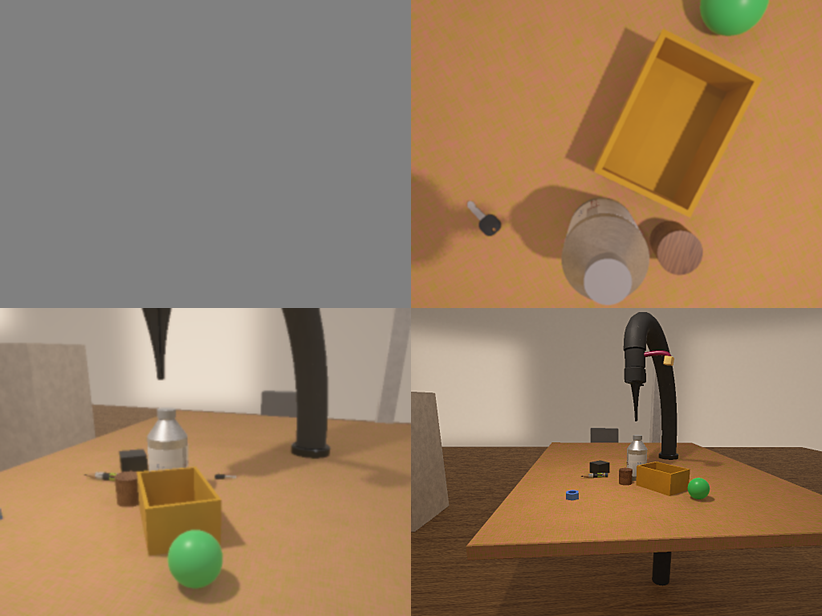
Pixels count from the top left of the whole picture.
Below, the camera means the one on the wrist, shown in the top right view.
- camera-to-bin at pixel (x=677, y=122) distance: 0.36 m
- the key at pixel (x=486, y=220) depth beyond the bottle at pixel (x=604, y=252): 0.11 m
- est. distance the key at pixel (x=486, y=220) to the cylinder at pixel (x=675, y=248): 0.19 m
